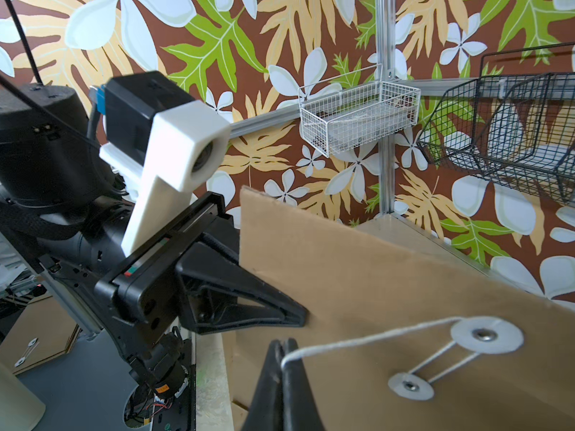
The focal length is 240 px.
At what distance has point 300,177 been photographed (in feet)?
2.531

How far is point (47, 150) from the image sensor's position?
0.449 feet

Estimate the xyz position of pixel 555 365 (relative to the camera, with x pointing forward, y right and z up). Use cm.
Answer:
(10.2, 10.9, -5.7)

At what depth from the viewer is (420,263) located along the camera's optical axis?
0.333 ft

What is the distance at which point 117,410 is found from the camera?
0.501 meters

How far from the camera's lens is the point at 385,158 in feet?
2.733

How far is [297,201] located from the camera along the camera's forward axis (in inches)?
31.61

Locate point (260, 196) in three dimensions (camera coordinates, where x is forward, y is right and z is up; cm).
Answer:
(11.2, -1.3, 0.8)

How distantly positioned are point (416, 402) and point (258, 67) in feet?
2.158

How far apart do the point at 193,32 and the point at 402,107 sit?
530 mm

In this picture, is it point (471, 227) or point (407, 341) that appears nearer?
point (407, 341)

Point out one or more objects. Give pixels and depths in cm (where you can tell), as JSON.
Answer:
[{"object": "round closure disc", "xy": [485, 335], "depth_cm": 10.6}, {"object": "white string", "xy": [367, 338]}]

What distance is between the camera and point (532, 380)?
0.110m

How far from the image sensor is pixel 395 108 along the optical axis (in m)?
0.640

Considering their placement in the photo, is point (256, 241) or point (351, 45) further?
point (351, 45)

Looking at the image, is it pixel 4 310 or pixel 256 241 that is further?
pixel 4 310

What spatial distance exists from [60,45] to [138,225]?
0.588 metres

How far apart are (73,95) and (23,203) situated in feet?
0.236
